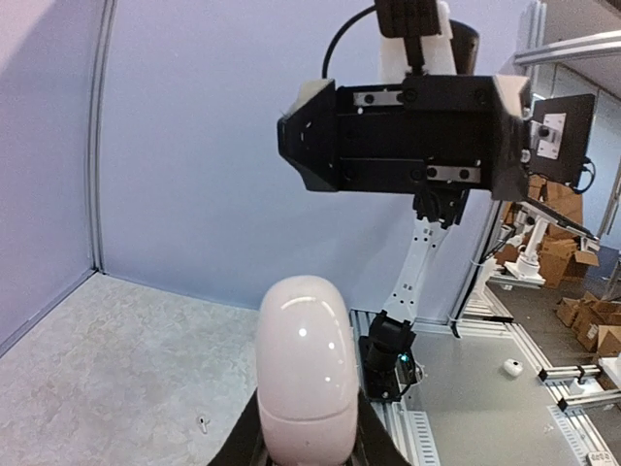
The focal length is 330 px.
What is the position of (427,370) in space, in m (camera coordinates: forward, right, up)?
(0.661, 0.268, -0.319)

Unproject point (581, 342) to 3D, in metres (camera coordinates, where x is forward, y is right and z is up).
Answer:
(2.153, 2.481, -1.037)

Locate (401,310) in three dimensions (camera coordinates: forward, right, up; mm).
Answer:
(571, 169, -149)

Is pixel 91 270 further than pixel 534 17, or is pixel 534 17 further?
pixel 91 270

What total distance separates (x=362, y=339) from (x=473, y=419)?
0.315 meters

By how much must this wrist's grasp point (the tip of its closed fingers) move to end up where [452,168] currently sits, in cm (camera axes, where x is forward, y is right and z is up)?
(8.2, 8.2, 8.6)

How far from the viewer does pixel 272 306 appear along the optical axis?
0.065 m

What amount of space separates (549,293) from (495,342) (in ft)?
10.802

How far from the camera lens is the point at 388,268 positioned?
2.645ft

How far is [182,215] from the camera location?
777 millimetres

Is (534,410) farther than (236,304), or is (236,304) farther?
(236,304)

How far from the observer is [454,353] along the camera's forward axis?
72.6 cm

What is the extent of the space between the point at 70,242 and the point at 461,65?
88.4 cm

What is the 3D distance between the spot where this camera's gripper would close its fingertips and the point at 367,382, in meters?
0.574

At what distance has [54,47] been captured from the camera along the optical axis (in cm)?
48.0

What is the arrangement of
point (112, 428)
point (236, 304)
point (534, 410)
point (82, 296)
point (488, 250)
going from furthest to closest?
point (236, 304) → point (488, 250) → point (82, 296) → point (534, 410) → point (112, 428)

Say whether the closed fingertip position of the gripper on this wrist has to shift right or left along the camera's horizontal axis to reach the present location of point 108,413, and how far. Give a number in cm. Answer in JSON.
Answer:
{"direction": "left", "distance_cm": 32.4}

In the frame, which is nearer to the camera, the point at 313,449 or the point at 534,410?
the point at 313,449

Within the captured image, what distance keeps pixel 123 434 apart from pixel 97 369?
0.155 meters

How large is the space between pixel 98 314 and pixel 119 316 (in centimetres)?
5.3

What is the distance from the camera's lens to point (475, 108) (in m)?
0.155

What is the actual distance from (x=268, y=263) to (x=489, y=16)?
2.671ft

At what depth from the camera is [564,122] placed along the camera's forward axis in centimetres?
57.8

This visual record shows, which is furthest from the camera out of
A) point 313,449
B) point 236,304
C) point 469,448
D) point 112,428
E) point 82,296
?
point 236,304

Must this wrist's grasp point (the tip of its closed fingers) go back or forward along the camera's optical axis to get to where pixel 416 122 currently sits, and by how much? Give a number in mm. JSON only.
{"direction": "forward", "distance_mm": 83}

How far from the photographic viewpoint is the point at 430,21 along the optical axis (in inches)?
6.40

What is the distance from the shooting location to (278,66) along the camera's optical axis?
655 mm
